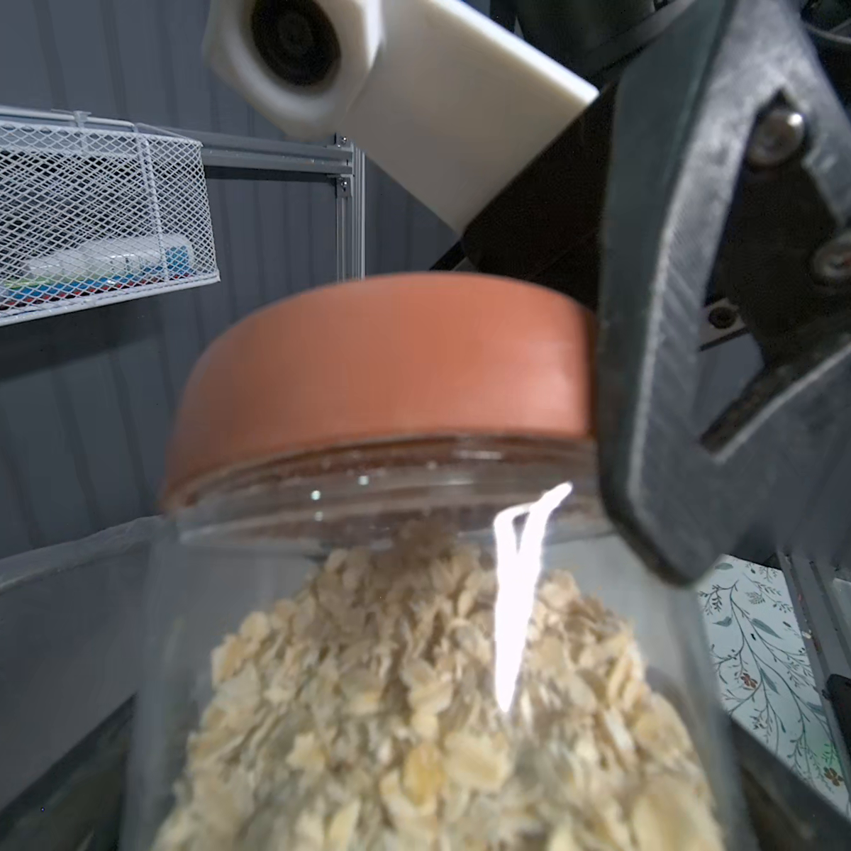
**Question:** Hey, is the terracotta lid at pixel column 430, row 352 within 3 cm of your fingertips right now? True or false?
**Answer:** false

